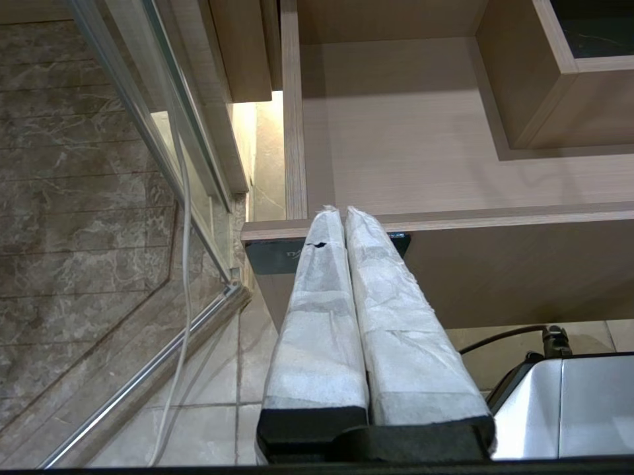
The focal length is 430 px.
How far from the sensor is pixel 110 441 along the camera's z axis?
511 millimetres

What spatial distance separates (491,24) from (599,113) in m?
0.15

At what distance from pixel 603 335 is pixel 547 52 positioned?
16.26 inches

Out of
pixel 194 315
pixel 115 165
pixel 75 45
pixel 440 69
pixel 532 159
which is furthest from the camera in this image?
pixel 75 45

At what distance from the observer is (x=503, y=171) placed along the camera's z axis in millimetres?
454

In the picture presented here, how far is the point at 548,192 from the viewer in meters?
0.44

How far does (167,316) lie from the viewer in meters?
0.58

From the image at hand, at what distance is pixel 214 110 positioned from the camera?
508 millimetres

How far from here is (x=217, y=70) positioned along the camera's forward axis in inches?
18.61

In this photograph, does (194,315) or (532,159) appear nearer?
(532,159)

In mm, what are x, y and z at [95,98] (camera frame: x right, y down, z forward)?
(-398, -248, 756)

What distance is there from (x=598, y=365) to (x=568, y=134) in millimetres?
231

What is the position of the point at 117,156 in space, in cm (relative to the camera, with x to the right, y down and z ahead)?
(-33.4, -13.6, 70.6)

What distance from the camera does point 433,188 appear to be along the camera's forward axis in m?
0.45

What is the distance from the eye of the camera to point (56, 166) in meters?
0.69

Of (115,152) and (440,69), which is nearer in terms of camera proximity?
(440,69)

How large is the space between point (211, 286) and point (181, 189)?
0.22 meters

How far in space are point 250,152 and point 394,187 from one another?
0.32m

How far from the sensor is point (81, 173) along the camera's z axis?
68.5 cm

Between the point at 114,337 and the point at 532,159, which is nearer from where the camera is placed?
the point at 532,159

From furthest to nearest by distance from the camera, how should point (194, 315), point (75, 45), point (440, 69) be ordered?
point (75, 45), point (194, 315), point (440, 69)

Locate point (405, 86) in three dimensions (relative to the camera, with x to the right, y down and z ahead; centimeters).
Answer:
(10.2, -17.6, 50.7)

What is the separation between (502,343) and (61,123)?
2.611ft
